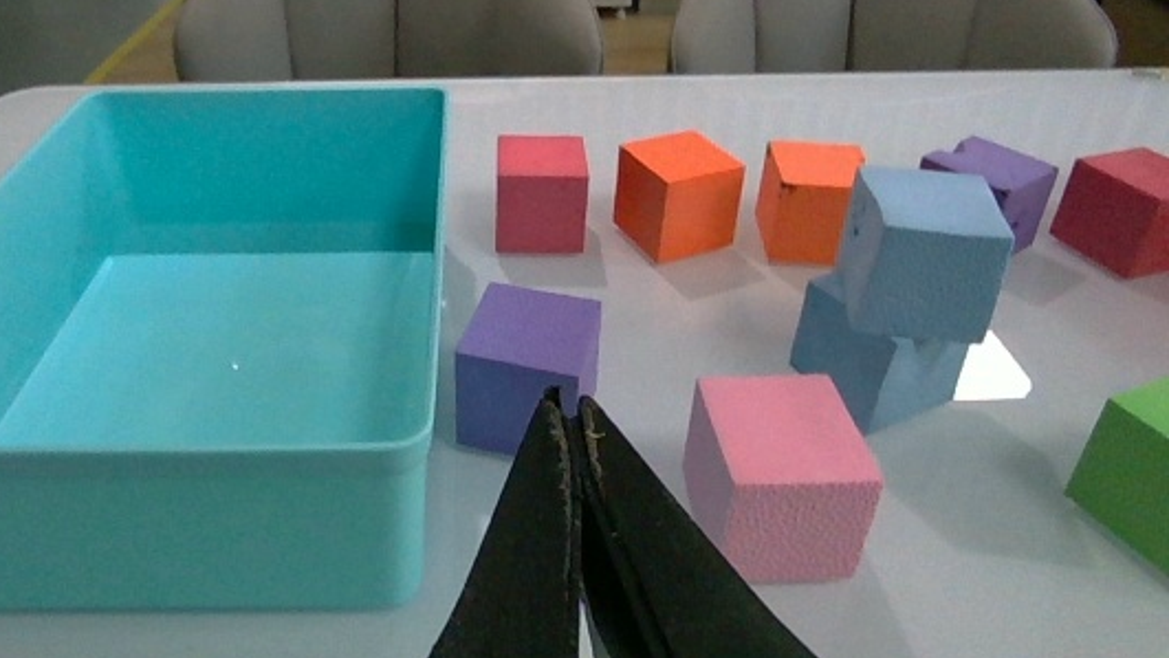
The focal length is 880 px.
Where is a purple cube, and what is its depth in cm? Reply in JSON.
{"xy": [1020, 179], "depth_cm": 54.7}
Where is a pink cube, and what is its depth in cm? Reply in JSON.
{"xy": [784, 483], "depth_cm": 33.6}
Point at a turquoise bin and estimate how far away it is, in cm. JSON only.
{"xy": [144, 392], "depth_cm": 47.7}
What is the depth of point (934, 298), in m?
0.399
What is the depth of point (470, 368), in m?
0.406
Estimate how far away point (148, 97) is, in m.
0.574
